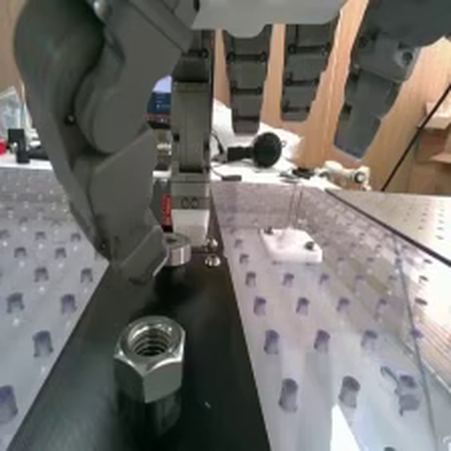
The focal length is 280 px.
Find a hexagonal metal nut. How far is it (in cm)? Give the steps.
Position in the image: (147, 375)
Edge pixels: (113, 359), (182, 359)
Apparent size = 182 − 113 = 69 px
True size ≈ 1.8 cm
Depth = focal length × true size / apparent size = 280 × 1.8 / 69 = 7.3 cm
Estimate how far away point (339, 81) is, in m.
2.50
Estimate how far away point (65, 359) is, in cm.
9.3
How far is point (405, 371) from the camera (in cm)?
11.3
